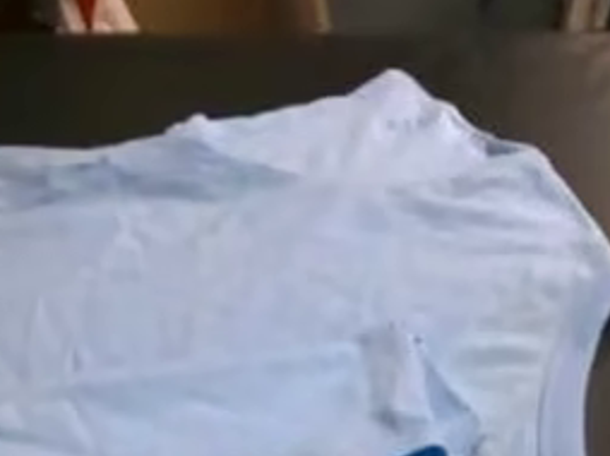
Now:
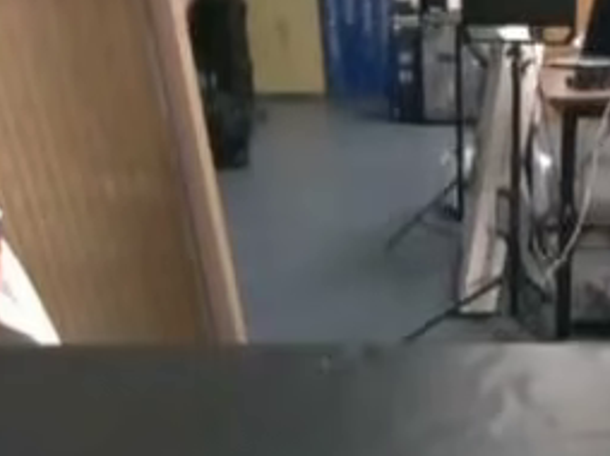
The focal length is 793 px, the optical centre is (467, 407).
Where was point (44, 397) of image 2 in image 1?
[170, 76]
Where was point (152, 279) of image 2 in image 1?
[243, 23]
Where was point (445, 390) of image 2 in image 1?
[558, 72]
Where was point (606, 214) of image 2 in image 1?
out of view
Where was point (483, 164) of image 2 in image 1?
out of view
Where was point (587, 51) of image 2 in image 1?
out of view
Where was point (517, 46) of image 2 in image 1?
out of view
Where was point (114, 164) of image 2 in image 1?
out of view
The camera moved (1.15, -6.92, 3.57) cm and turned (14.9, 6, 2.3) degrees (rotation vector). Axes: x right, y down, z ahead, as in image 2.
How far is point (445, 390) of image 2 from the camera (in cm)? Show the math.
Match in image 1: (558, 72)
Lens distortion: small
With the camera's turn undone = (558, 72) rotated by (-14.9, -6, -2.3) degrees = (462, 295)
Disparity in y = 295 − 390 = -95 px
Pixels from centre = 295 − 407 = -112 px
Depth = (focal length × move down − pixels from centre × move ahead) / disparity = (793 × (-6.92) − (-112) × 3.57) / (-95) = (-5487.56 − (-399.84)) / (-95) = -5087.72 / (-95) = 53.6 cm
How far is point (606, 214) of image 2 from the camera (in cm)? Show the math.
Match in image 1: out of view, so can't triangulate
Depth by eye ≈ 355.8 cm
